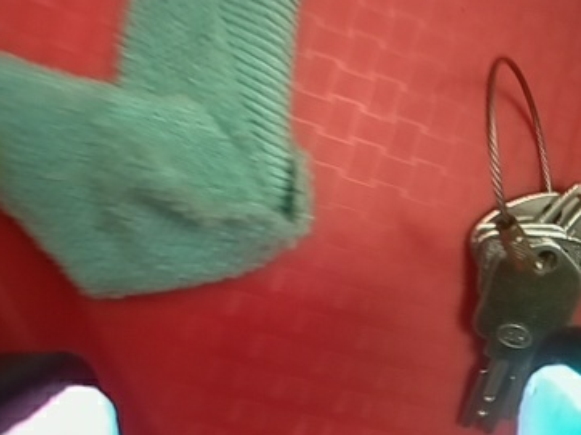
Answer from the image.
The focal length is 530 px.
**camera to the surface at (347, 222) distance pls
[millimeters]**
Somewhere near 127 millimeters.

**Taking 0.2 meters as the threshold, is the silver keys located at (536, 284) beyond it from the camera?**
No

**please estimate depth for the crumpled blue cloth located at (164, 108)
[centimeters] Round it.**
It's 10 centimeters away.

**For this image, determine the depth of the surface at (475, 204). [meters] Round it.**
Around 0.13 meters.

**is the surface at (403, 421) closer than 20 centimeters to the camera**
Yes

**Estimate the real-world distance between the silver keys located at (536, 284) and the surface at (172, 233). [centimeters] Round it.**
I'd say 9 centimeters.

